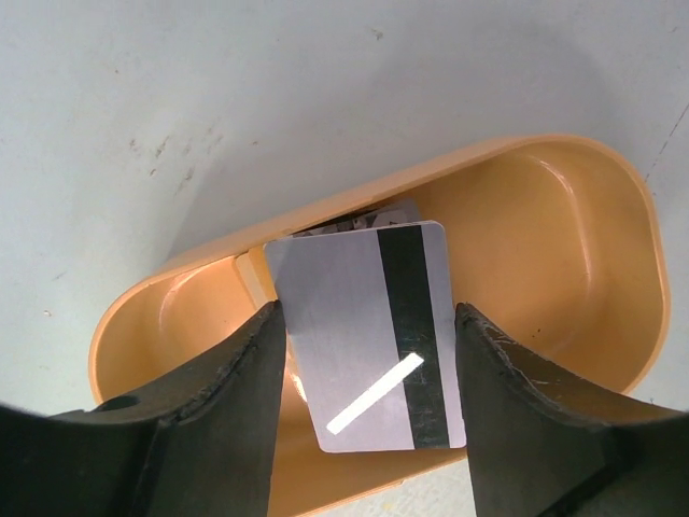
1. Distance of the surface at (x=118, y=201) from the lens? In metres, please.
~0.181 metres.
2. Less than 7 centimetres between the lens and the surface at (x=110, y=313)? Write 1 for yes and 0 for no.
0
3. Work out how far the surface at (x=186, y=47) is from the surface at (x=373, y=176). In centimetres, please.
~7.9 centimetres.
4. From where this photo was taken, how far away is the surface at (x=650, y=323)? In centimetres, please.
~15.3 centimetres.
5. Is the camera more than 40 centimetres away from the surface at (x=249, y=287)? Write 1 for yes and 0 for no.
0
